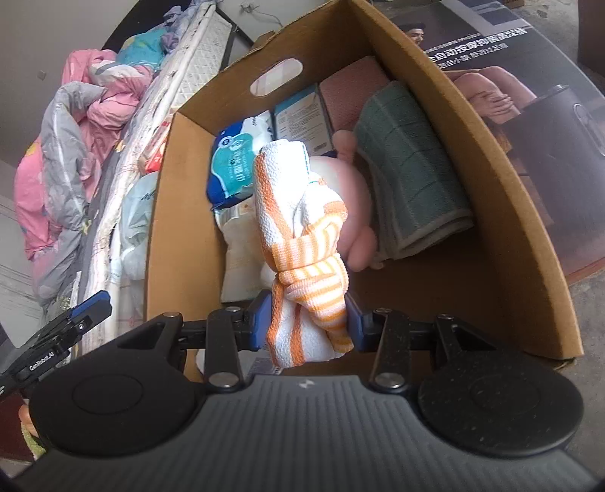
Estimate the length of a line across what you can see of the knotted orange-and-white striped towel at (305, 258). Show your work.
Physical size ≈ 10.6 cm
Edge pixels: (295, 141), (314, 362)
Size in pixels = √((314 − 295)² + (362 − 141)²) = 222 px
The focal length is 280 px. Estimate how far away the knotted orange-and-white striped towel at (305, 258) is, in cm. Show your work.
Depth = focal length × physical size / size in pixels = 280 × 10.6 / 222 = 13.4 cm
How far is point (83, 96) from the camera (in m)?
0.792
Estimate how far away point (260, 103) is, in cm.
37.2
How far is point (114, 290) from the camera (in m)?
0.525
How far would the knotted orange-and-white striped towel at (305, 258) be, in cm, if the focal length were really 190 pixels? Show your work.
Depth = focal length × physical size / size in pixels = 190 × 10.6 / 222 = 9.1 cm
